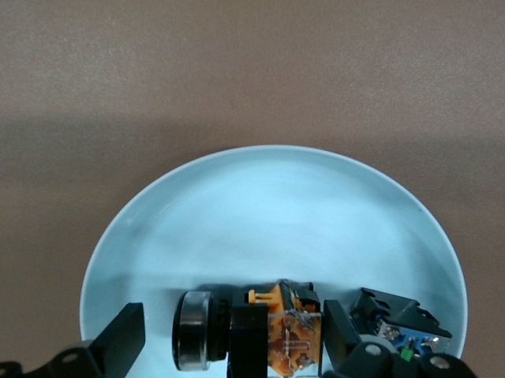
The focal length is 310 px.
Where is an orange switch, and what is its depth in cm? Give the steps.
Pixel: (293, 340)
Opposite edges: (268, 334), (320, 317)
Apparent span = √((320 − 268)² + (334 − 317)²) = 55 px
Actual span ≈ 2.5 cm
Depth = focal length × actual span / apparent span = 310 × 2.5 / 55 = 14.1 cm
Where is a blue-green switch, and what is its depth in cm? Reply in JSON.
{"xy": [394, 327], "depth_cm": 13.5}
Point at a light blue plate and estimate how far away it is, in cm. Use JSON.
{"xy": [277, 204], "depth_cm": 14.7}
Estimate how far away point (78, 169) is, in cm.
14.6
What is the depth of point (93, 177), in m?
0.15
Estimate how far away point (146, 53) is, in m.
0.13
